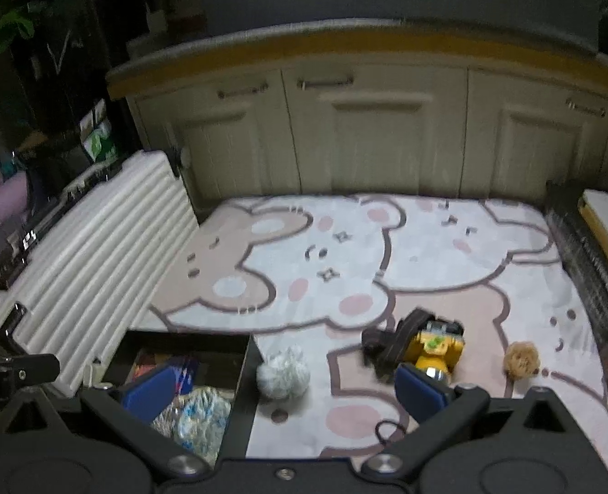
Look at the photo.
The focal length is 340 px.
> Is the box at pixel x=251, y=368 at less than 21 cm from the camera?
No.
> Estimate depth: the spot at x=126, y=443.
Approximately 5.6 cm.
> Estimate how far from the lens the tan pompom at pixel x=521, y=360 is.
Approximately 34.5 cm.
